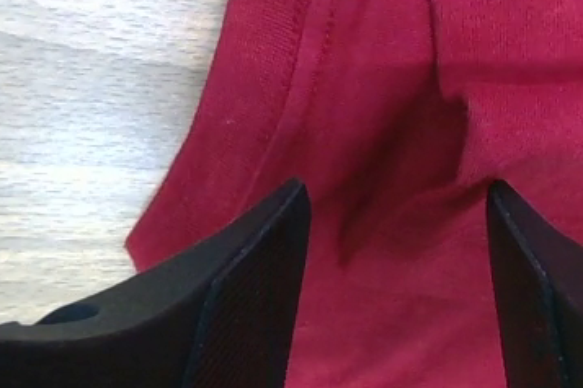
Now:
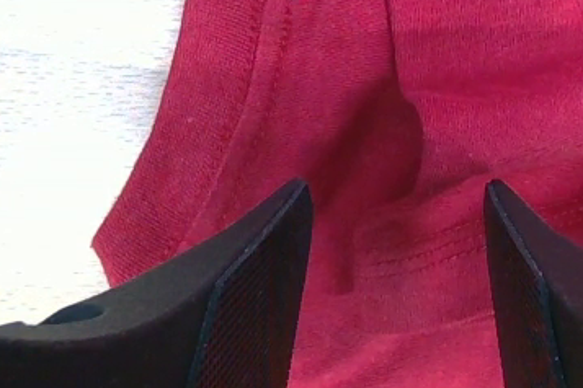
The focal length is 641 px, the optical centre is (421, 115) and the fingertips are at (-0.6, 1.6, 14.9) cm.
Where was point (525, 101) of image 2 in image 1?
[567, 113]
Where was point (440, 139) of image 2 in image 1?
[477, 146]
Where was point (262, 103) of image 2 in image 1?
[301, 106]
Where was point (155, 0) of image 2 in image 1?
out of view
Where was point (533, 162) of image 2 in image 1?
[570, 171]
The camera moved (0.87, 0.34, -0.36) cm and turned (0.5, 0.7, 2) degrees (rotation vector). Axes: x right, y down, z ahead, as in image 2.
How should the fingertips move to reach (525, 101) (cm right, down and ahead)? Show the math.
Same point in image 1: (567, 113)
Lens distortion: small
Corrected for the turn = (567, 113) rotated by (-0.5, -0.7, -2) degrees = (559, 114)
Parallax in x = 559 - 525 = 34 px
Pixels from centre = 559 - 421 = 138 px
Depth = (focal length · move right - pixels from centre · move ahead) / parallax = (641 · 0.87 - 138 · (-0.36)) / 34 = (557.67 - (-49.68)) / 34 = 607.35 / 34 = 17.9 cm
Right of the camera = (x - centre x) · depth / focal length = (525 - 421) · 17.9 / 641 = 2.9 cm
Down from the camera = (y - centre y) · depth / focal length = (101 - 115) · 17.9 / 641 = -0.4 cm
From the fingertips = (right, down, depth) - fingertips = (2.9, -0.4, 17.9) - (-0.6, 1.6, 14.9) = (3.5, -2.0, 3.0) cm
Between the fingers? no
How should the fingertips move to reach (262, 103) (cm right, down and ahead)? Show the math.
Same point in image 1: (301, 106)
Lens distortion: small
Corrected for the turn = (301, 106) rotated by (-0.5, -0.7, -2) degrees = (293, 116)
Parallax in x = 293 - 262 = 31 px
Pixels from centre = 293 - 421 = -128 px
Depth = (focal length · move right - pixels from centre · move ahead) / parallax = (641 · 0.87 - (-128) · (-0.36)) / 31 = (557.67 - 46.08) / 31 = 511.59 / 31 = 16.5 cm
Right of the camera = (x - centre x) · depth / focal length = (262 - 421) · 16.5 / 641 = -4.1 cm
Down from the camera = (y - centre y) · depth / focal length = (103 - 115) · 16.5 / 641 = -0.3 cm
From the fingertips = (right, down, depth) - fingertips = (-4.1, -0.3, 16.5) - (-0.6, 1.6, 14.9) = (-3.5, -1.9, 1.6) cm
Between the fingers? no
